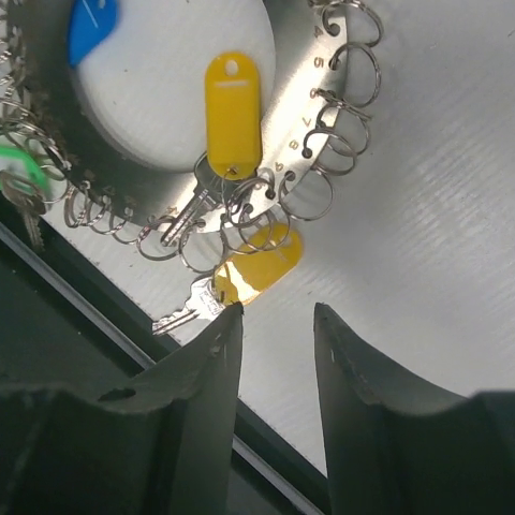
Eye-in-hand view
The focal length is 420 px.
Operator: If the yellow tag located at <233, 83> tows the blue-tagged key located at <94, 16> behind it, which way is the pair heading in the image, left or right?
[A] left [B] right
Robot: [B] right
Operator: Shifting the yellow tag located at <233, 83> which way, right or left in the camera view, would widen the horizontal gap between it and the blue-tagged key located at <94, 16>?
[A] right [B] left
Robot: [A] right
